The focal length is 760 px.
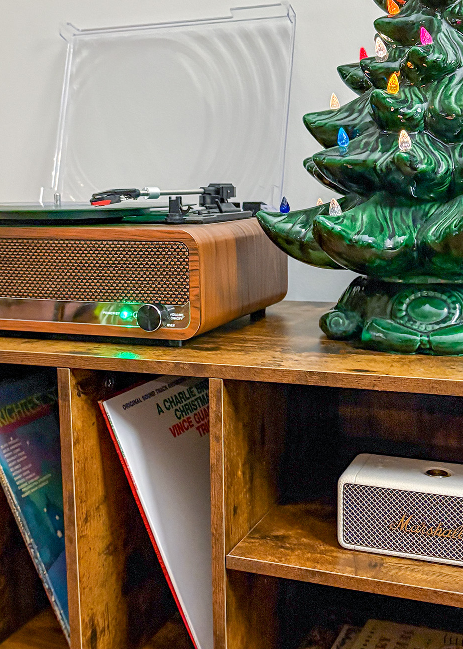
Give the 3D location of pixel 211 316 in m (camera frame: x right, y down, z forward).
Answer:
(-0.02, -0.01, 0.87)

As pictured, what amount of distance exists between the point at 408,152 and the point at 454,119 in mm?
64

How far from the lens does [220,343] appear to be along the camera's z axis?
2.96ft

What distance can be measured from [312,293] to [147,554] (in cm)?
48

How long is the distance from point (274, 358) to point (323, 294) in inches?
18.4

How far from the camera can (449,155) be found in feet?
2.60

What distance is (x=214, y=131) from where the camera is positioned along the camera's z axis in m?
1.29

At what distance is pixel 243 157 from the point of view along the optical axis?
4.13ft

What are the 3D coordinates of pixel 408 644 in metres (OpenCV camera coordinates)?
(0.24, 0.43, 1.04)

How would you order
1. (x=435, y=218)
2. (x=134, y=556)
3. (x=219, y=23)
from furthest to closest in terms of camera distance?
(x=219, y=23), (x=134, y=556), (x=435, y=218)

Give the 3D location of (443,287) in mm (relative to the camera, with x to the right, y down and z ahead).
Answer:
(234, -41, 830)

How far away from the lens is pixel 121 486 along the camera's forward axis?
998 mm

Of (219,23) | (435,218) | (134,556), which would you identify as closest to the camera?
(435,218)

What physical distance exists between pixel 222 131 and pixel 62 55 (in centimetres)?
36

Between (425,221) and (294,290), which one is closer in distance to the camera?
(425,221)

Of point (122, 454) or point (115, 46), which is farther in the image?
point (115, 46)

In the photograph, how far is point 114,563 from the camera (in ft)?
3.24

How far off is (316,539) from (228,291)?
0.30 m

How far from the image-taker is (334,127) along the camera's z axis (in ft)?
2.86

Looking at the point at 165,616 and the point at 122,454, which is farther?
the point at 165,616

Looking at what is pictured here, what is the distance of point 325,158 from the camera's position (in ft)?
2.70

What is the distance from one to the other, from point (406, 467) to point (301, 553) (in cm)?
15

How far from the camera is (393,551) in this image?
0.81 metres
